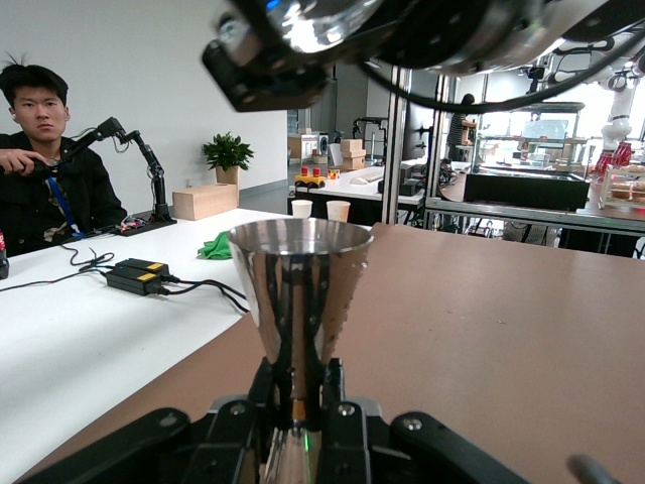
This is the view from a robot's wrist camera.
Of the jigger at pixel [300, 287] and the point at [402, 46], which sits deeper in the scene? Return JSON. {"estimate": "point at [402, 46]"}
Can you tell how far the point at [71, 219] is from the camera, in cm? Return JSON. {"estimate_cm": 142.2}
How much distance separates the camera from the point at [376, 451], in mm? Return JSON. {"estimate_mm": 107}
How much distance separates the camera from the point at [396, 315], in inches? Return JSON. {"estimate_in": 27.0}
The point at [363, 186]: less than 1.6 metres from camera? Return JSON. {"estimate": false}
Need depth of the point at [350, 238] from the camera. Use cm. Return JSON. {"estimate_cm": 14.3}
